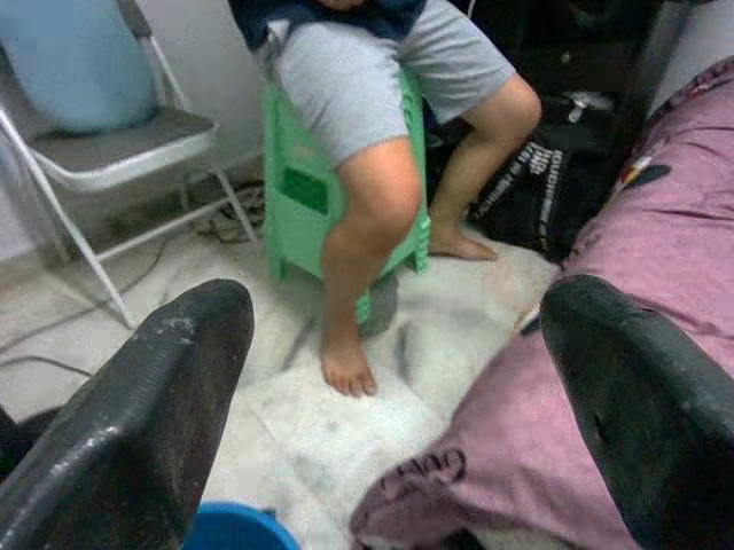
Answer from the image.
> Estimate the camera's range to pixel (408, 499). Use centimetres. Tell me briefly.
Pixel (408, 499) has a depth from the camera of 56.4 cm.
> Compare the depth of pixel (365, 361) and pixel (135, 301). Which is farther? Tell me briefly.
Checking pixel (365, 361) against pixel (135, 301), the farther from the camera turns out to be pixel (135, 301).
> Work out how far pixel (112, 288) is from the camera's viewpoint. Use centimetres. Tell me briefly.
Along the camera's viewing axis, pixel (112, 288) is 109.7 cm out.
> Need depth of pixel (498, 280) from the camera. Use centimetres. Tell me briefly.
Seen from the camera, pixel (498, 280) lies at a depth of 129.7 cm.
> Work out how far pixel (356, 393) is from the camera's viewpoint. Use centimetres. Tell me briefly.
From where the picture was taken, pixel (356, 393) is about 99.9 cm away.
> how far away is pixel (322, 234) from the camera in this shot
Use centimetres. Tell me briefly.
Pixel (322, 234) appears at a camera distance of 108.2 cm.
